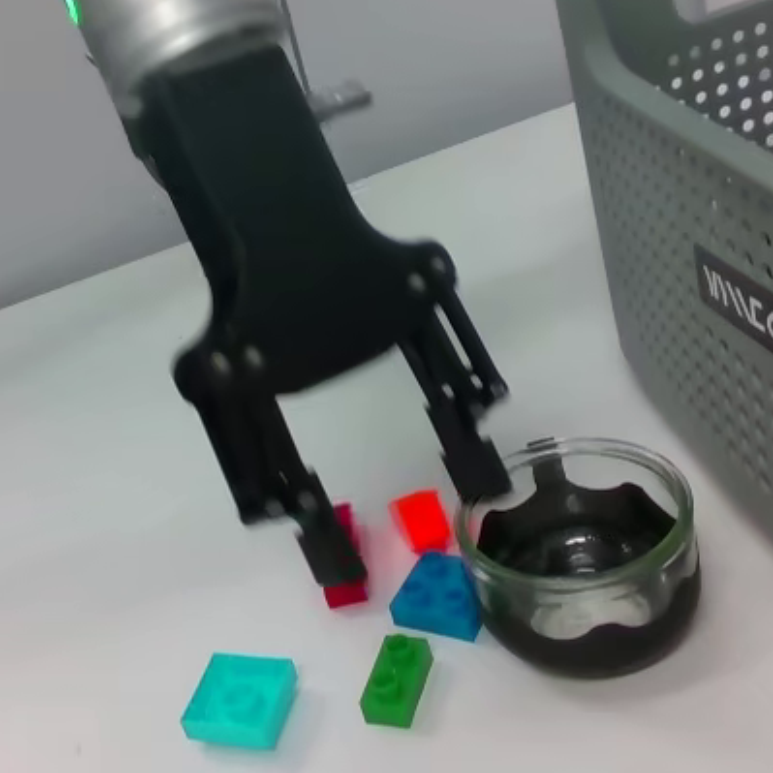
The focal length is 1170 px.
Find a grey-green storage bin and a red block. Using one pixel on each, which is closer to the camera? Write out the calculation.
Grey-green storage bin: pixel (748, 214), depth ~ 33.8 cm
Red block: pixel (419, 518), depth ~ 45.8 cm
Depths: 33.8 < 45.8
Answer: grey-green storage bin
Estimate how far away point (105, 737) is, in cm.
42.5
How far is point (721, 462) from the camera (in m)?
0.426
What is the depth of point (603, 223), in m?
0.480
